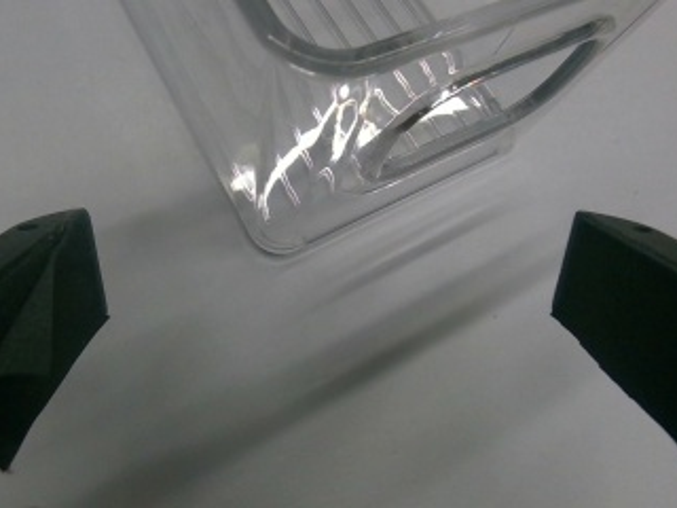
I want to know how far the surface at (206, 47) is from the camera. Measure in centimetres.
14 centimetres
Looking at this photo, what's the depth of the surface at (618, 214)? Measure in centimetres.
15 centimetres
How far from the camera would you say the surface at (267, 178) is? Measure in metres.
0.13 metres
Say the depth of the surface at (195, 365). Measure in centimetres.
11 centimetres
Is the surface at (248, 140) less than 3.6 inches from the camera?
No
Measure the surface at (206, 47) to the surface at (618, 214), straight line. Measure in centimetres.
14 centimetres
